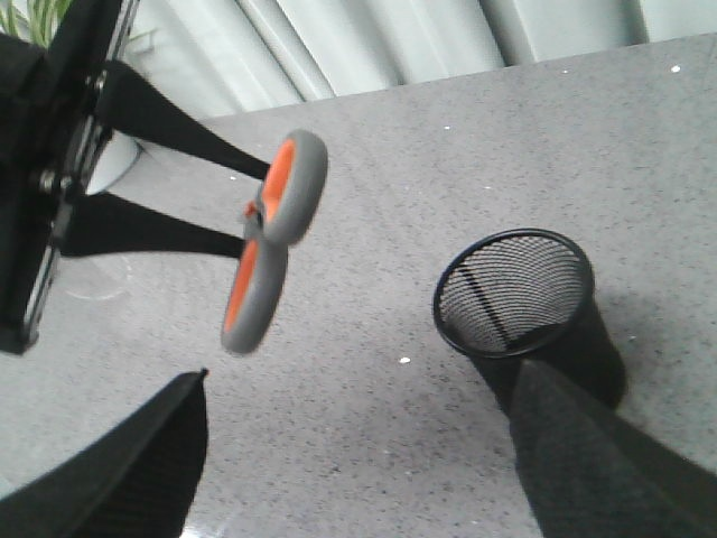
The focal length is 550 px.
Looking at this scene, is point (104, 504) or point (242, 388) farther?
point (242, 388)

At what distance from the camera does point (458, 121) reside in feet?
2.006

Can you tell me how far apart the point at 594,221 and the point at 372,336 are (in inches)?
7.80

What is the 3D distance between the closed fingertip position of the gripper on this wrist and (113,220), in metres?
0.139

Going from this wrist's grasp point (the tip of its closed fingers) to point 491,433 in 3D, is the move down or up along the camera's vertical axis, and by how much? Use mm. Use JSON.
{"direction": "down", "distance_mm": 81}

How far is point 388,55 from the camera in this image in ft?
2.419

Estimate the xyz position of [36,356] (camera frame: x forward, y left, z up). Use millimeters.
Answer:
(747, 440, -134)

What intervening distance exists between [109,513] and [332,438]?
35.9 centimetres

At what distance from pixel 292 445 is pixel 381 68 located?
512 millimetres

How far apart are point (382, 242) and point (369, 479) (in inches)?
9.14

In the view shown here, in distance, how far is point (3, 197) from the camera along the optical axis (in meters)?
0.196

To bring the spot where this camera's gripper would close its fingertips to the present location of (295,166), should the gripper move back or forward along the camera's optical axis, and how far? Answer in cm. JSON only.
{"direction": "forward", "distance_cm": 4.7}

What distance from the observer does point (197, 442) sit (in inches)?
4.12

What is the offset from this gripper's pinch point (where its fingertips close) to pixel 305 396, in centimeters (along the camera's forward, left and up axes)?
(33.8, 4.8, -8.3)

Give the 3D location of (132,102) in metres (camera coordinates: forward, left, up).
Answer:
(0.203, 0.085, 0.057)

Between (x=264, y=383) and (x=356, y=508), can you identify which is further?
(x=264, y=383)

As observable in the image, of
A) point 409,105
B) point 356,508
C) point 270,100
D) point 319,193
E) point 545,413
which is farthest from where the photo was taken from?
point 270,100

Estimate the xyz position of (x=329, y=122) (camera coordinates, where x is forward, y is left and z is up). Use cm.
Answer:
(76.7, 4.6, 18.8)

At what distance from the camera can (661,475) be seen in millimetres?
71

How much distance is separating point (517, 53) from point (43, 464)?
2.240ft

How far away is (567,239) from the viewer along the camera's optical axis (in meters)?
0.302

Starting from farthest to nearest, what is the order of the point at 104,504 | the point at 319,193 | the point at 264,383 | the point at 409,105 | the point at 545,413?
the point at 409,105 > the point at 264,383 > the point at 319,193 > the point at 545,413 > the point at 104,504

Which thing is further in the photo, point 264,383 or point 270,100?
point 270,100

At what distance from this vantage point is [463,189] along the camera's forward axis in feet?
1.740

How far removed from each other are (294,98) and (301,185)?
2.457 ft

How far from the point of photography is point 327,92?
2.687 feet

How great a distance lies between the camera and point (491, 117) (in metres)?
0.586
